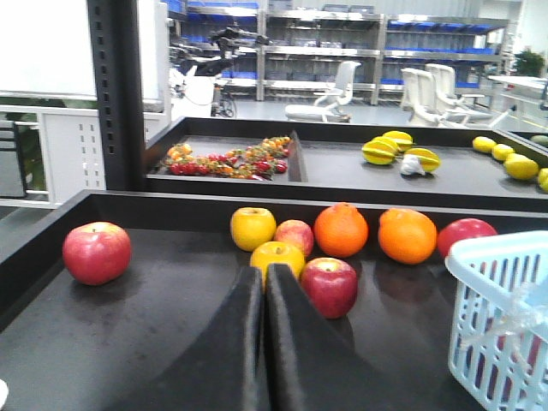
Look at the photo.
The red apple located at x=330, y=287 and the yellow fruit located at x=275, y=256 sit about 4 inches from each other.
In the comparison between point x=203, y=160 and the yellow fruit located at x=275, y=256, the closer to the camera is the yellow fruit located at x=275, y=256.
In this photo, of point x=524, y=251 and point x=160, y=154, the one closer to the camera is point x=524, y=251.
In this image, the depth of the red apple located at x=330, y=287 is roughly 22 inches.
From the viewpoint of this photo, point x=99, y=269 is 24 inches away.
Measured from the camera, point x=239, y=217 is 30 inches away.
